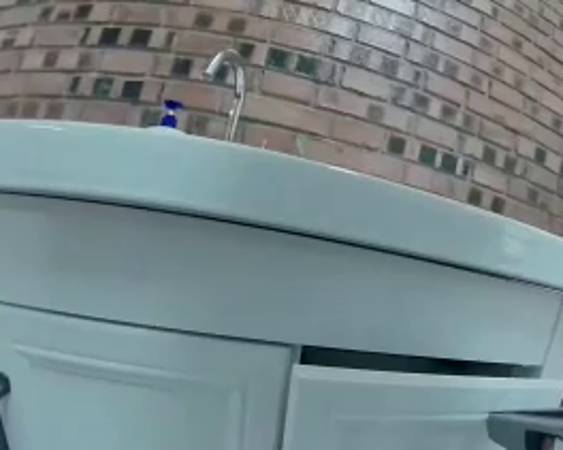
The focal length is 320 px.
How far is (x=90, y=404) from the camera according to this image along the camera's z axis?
261 millimetres

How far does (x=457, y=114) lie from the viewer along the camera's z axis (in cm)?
75.0

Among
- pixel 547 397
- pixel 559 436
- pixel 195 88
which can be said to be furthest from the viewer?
pixel 195 88

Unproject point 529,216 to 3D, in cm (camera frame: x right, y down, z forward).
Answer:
(69.2, -6.3, 75.3)

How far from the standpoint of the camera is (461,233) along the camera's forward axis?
0.227 meters

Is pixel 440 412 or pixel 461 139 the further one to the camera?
pixel 461 139

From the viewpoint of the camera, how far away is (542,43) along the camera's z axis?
0.759m

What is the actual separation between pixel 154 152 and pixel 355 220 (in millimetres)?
142

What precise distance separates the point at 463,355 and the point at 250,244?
0.223 m

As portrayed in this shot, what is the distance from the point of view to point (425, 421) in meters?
0.223

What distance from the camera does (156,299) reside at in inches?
10.14

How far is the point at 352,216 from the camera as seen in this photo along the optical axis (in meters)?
0.227

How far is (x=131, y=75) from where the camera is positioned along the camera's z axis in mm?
737

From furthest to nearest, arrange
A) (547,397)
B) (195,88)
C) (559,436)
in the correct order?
1. (195,88)
2. (547,397)
3. (559,436)

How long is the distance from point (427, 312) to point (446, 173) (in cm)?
60.7

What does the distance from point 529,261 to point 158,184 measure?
300mm

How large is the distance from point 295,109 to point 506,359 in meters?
0.656

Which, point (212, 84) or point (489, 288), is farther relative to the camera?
point (212, 84)

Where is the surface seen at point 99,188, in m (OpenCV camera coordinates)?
(-0.124, -0.028, 0.225)

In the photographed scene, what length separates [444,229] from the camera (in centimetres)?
22.7

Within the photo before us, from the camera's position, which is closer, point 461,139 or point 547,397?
point 547,397

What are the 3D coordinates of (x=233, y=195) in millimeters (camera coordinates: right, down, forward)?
(-32, -20, 225)

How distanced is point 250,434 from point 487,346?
247mm
